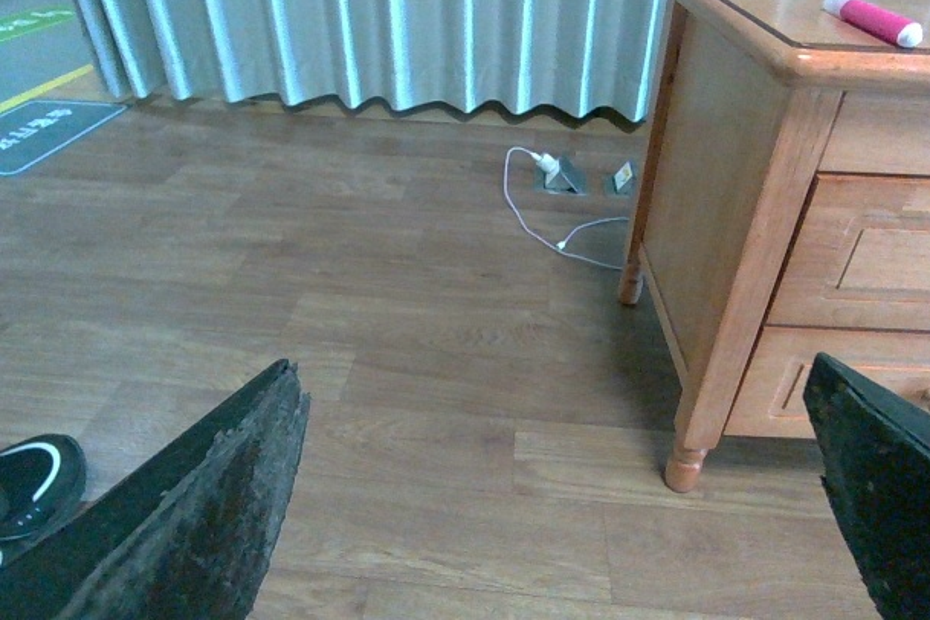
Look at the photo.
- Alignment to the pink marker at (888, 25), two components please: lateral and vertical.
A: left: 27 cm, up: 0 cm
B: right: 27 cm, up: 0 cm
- B
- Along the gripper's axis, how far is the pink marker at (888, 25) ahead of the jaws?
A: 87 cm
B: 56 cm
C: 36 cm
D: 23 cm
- C
